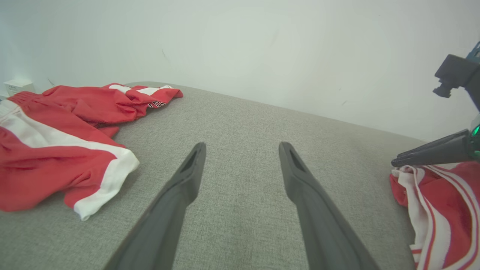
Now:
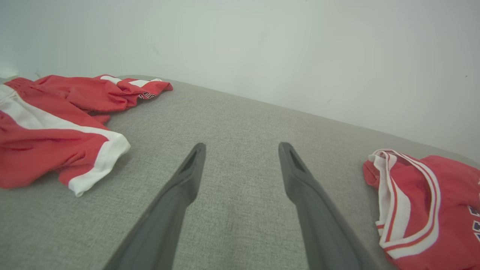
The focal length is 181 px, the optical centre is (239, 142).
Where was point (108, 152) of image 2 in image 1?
[115, 172]
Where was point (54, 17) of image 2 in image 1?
[64, 25]
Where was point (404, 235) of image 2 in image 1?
[444, 264]
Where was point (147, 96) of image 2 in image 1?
[156, 104]
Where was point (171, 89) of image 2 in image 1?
[181, 96]
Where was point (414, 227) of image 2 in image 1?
[454, 254]
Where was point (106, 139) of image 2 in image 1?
[113, 157]
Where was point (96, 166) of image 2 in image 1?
[103, 187]
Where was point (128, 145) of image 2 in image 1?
[137, 162]
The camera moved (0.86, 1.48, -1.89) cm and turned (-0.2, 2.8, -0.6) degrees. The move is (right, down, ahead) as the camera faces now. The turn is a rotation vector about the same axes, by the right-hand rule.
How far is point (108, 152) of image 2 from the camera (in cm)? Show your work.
Same point in image 1: (115, 172)
Lens distortion: small
Without the rotation = (115, 172) rotated by (0.2, -2.8, 0.6) degrees = (101, 171)
Shift in y = 171 - 152 = 19 px
Pixels from centre = 171 - 142 = 29 px
Depth = (focal length × move down - pixels from centre × move ahead) / shift = (181 × 1.48 - 29 × (-1.89)) / 19 = (267.88 - (-54.81)) / 19 = 322.69 / 19 = 17.0 cm
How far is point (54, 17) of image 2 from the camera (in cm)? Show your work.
Same point in image 1: (64, 25)
Lens distortion: too large to triangulate
Estimated depth ≈ 53.3 cm
